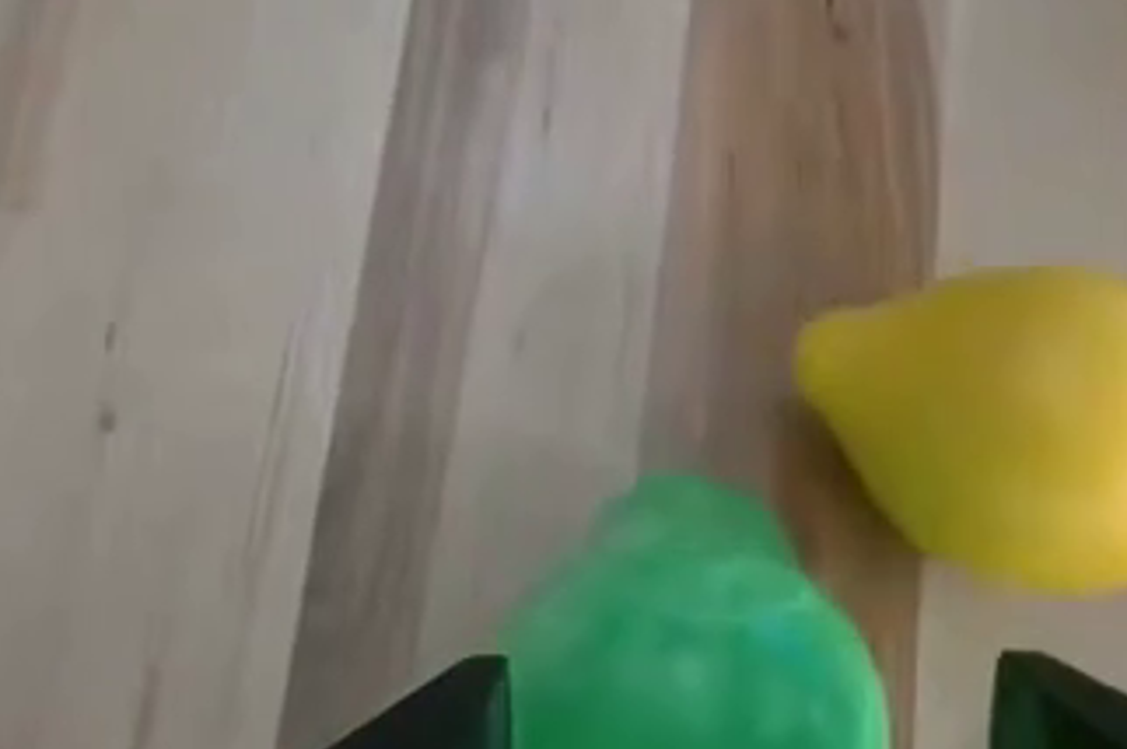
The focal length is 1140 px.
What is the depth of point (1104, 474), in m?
0.139
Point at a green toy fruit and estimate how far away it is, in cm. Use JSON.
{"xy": [691, 747], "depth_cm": 11.8}
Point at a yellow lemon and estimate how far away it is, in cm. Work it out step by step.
Position in the image: (1034, 428)
Opposite edges: (985, 271), (1074, 591)
Size in the image = √((1074 - 985)² + (591 - 271)²) = 332 px
Actual size ≈ 4.3 cm
Depth = focal length × actual size / size in the image = 1140 × 4.3 / 332 = 14.8 cm
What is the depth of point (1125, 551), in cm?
14.4
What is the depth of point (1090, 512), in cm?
14.1
